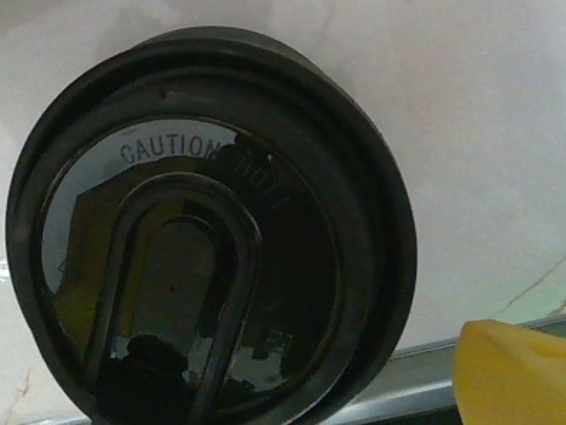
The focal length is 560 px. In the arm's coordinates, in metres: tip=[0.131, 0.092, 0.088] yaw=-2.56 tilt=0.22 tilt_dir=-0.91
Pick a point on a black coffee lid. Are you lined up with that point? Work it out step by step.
Black coffee lid: at (207, 253)
Going straight down, the gripper lands at: (213, 298)
Error right in the picture ≈ -0.001 m
Error up in the picture ≈ 0.010 m
Picture right, in the arm's axes = (cos(yaw), sin(yaw)) = (cos(-2.56), sin(-2.56)) = (-0.836, -0.549)
Picture up, in the arm's axes = (-sin(yaw), cos(yaw)) = (0.549, -0.836)
Move = error right × picture right + error up × picture up = -0.001 × (-0.836, -0.549) + 0.010 × (0.549, -0.836) = (0.006, -0.008) m
New position = tip + move = (0.131, 0.092) + (0.006, -0.008) = (0.137, 0.084) m
Distance to move = √(0.006² + (-0.008)²) = 0.010 m
Lined up (within 0.02 m)? 0.010 < 0.02, so yes
